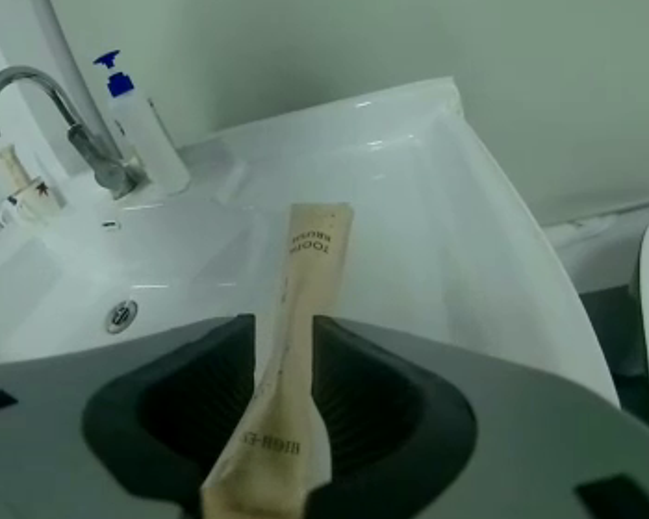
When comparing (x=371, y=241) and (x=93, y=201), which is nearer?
(x=371, y=241)

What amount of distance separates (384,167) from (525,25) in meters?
0.357

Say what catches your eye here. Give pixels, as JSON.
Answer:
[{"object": "long beige paper packet", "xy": [290, 351]}]

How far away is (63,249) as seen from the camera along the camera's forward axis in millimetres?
452

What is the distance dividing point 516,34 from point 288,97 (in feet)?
1.311

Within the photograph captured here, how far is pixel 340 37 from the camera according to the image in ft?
1.139

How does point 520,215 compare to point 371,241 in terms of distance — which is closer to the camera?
point 520,215

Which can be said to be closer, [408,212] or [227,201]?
[408,212]

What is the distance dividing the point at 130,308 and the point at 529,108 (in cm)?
75.4

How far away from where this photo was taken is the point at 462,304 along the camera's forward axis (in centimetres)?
15.1

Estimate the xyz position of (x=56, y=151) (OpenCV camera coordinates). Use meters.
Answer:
(-0.605, -0.204, 0.433)

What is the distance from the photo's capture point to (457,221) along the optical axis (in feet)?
0.628

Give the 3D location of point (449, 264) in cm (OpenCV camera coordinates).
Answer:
(7.7, 0.5, 17.2)

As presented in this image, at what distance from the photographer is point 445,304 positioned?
0.509 ft

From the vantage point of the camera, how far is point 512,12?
0.277 metres

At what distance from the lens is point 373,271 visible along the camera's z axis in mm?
189

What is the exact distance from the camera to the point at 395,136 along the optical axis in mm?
300

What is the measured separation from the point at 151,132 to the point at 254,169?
0.462 feet
